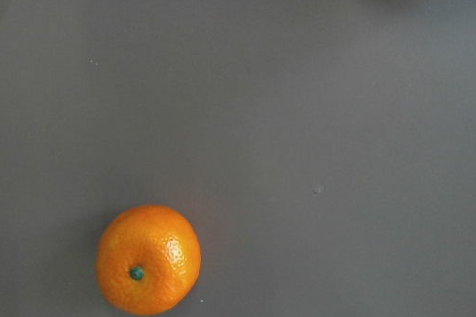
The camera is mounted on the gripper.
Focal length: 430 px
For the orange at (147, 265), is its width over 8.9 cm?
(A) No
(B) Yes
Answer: (A) No
